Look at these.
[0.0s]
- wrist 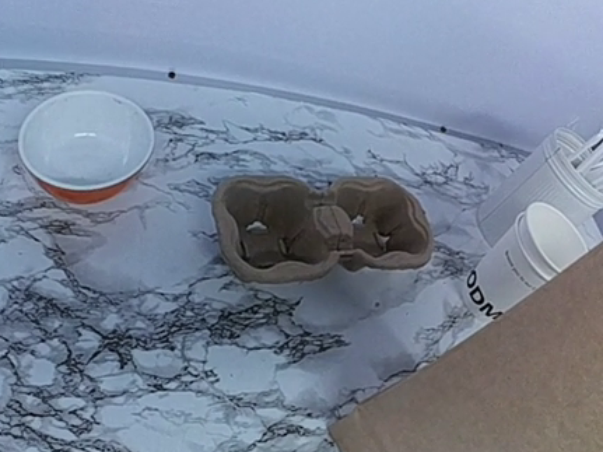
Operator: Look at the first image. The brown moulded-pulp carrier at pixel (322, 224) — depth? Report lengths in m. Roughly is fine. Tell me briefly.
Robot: Somewhere near 0.41 m.
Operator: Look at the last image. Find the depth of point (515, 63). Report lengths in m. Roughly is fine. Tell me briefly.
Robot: Maybe 0.62 m.
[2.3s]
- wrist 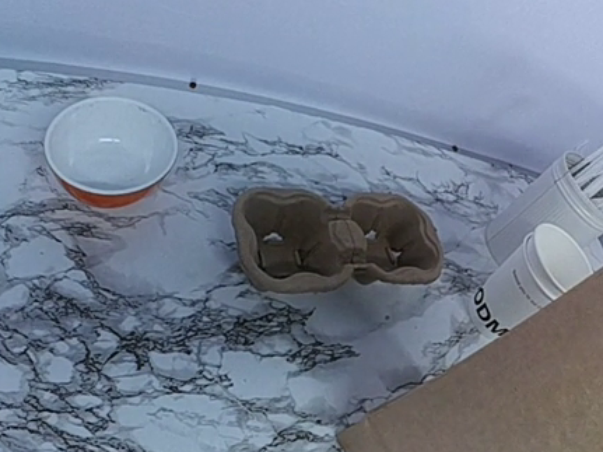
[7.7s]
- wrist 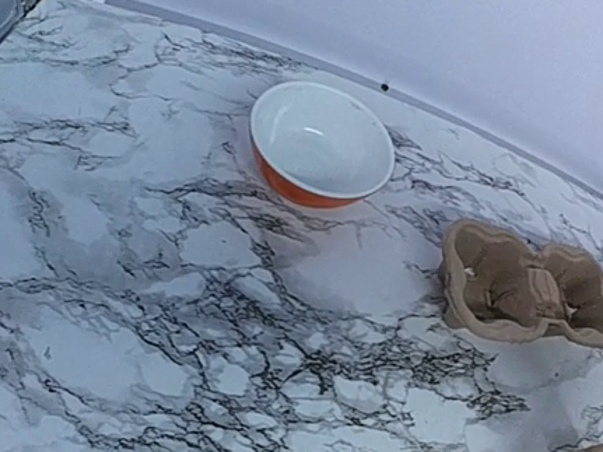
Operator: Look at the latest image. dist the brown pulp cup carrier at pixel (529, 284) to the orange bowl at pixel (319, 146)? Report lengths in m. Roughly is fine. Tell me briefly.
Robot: About 0.21 m.
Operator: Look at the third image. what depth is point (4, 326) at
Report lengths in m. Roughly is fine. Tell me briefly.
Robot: Depth: 0.26 m.
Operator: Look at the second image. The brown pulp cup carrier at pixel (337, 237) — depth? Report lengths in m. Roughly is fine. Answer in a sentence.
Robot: It's 0.42 m away.
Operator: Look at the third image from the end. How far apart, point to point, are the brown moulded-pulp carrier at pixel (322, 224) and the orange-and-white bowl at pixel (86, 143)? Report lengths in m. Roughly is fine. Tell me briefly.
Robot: Roughly 0.23 m in a straight line.
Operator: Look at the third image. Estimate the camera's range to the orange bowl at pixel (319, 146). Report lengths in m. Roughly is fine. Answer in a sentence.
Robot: The depth is 0.40 m.
